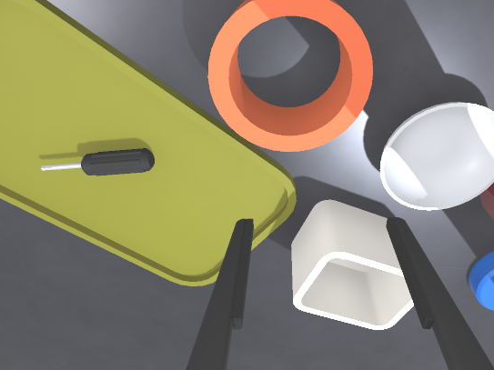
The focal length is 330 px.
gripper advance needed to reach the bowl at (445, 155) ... 157 mm
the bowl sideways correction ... right 124 mm
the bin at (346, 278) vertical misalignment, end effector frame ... down 209 mm
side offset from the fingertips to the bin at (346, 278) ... right 52 mm
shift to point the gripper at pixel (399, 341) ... right 139 mm, down 356 mm
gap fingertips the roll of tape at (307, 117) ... 138 mm
